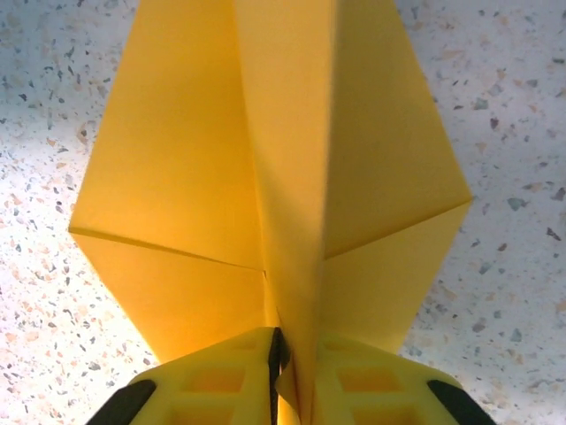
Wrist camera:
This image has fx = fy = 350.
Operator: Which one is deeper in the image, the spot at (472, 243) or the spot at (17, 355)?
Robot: the spot at (17, 355)
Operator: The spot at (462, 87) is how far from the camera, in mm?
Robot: roughly 86 millimeters
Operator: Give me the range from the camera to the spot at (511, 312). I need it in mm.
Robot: roughly 92 millimeters
